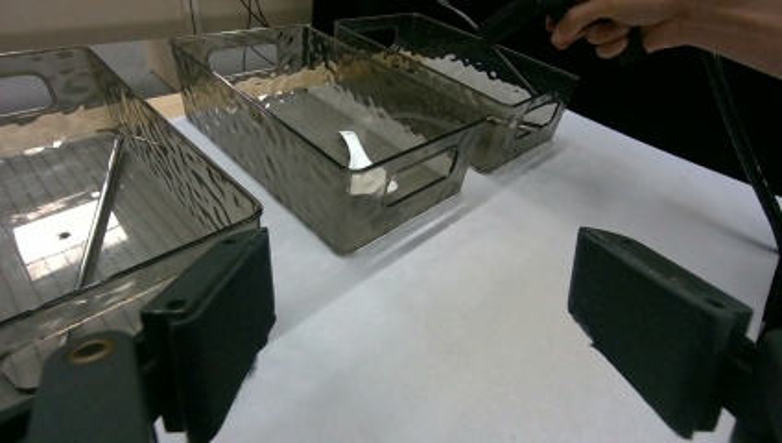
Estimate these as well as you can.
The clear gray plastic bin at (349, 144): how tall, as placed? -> 7.8 cm
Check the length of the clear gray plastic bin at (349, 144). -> 27.1 cm
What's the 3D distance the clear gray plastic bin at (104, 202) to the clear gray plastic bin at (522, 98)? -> 45.5 cm
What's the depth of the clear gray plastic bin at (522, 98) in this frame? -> 50.3 cm
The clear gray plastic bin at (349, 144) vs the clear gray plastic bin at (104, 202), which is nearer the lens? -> the clear gray plastic bin at (104, 202)
